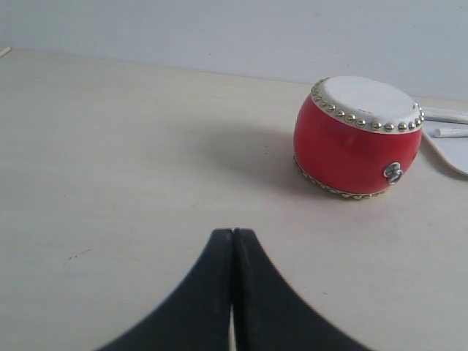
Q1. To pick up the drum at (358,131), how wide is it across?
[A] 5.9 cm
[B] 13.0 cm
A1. B

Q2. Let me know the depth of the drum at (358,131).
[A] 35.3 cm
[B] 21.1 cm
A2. A

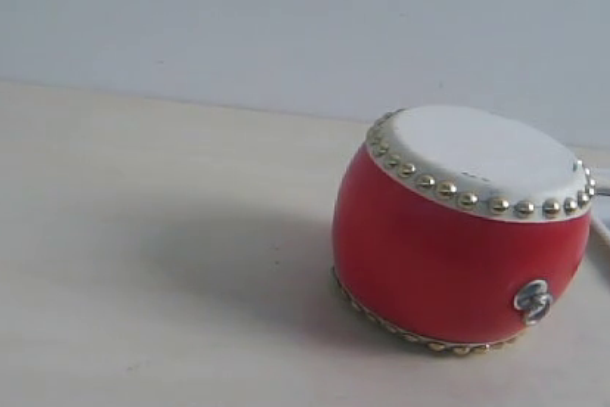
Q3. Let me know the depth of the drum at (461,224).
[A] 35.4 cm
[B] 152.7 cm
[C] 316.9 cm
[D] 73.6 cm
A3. A

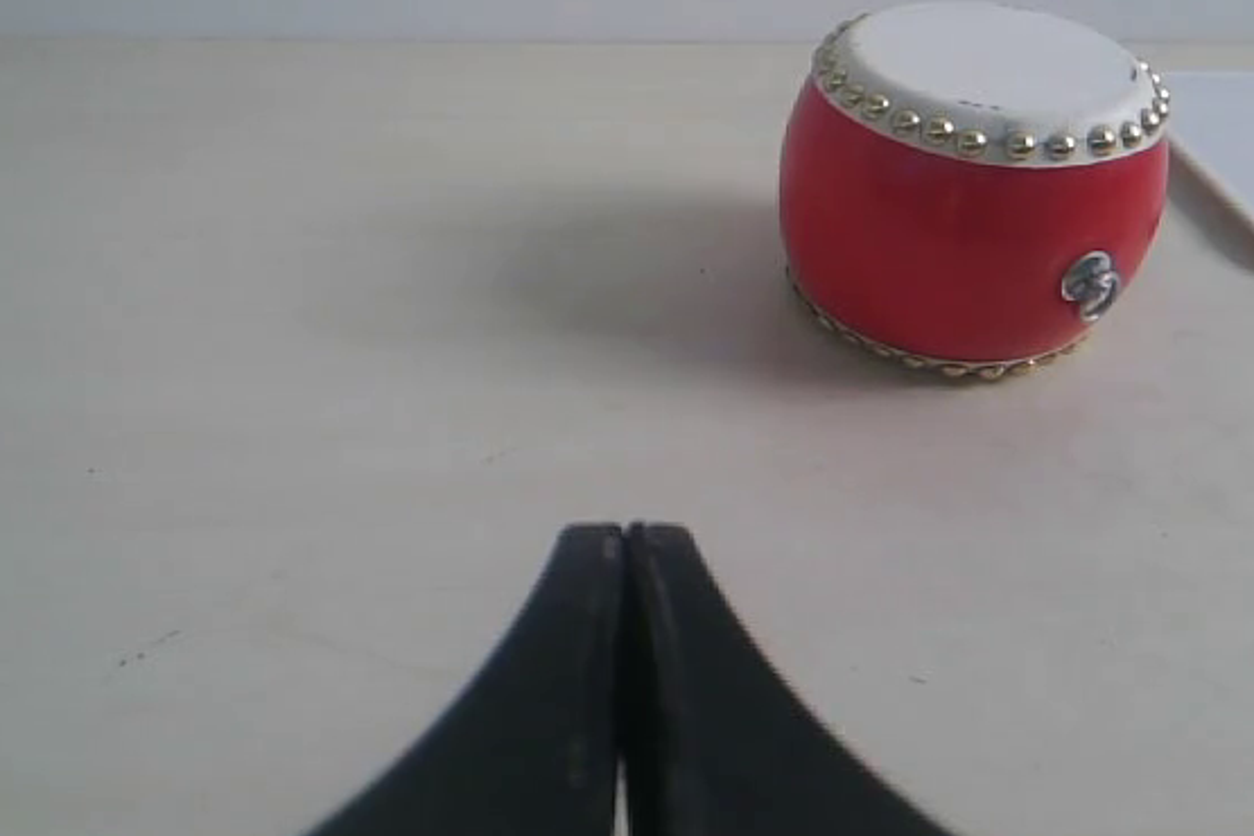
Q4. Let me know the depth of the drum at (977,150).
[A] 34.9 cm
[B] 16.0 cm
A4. A

